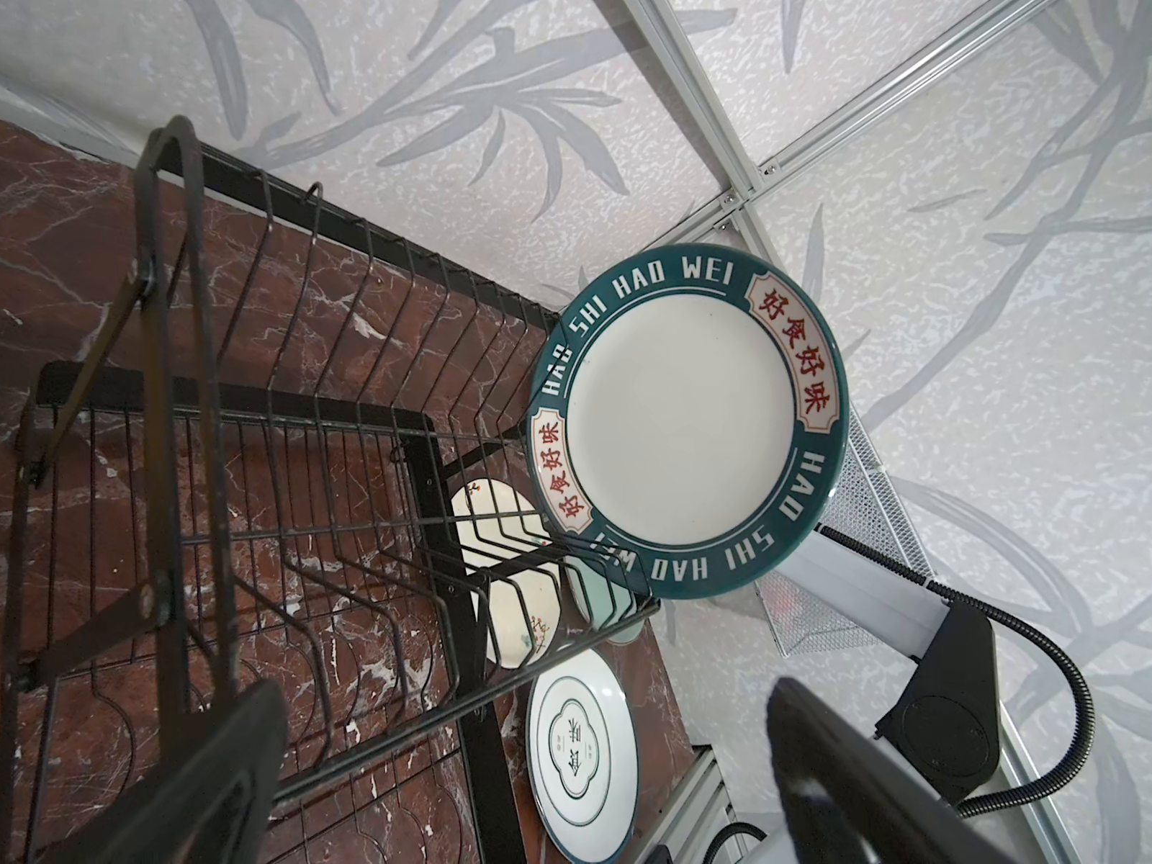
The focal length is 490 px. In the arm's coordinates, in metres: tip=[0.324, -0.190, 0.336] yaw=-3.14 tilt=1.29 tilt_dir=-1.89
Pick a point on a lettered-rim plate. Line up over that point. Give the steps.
Lettered-rim plate: at (708, 568)
Spot straight below the gripper: (86, 794)
Gap right in the image ≈ 0.189 m
Gap up in the image ≈ 0.096 m
Image right, in the arm's axes = (cos(yaw), sin(yaw)) = (cos(-3.14), sin(-3.14)) = (-1.000, -0.002)
Image up, in the arm's axes = (-sin(yaw), cos(yaw)) = (0.002, -1.000)
Move = gap right × image right + gap up × image up = 0.189 × (-1.000, -0.002) + 0.096 × (0.002, -1.000) = (-0.189, -0.096) m
New position = tip + move = (0.324, -0.190) + (-0.189, -0.096) = (0.135, -0.286) m
Distance to move = √((-0.189)² + (-0.096)²) = 0.212 m
Already lined up (within 0.02 m)? 0.212 ≥ 0.02, so no
